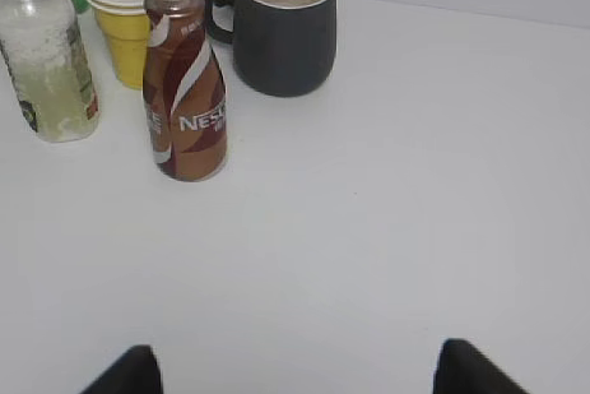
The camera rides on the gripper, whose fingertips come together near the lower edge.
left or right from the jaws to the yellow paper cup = left
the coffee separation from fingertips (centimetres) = 32.7
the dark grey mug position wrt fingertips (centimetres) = 1.1 left / 3.4 up / 42.0 forward
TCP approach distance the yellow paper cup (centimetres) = 41.5
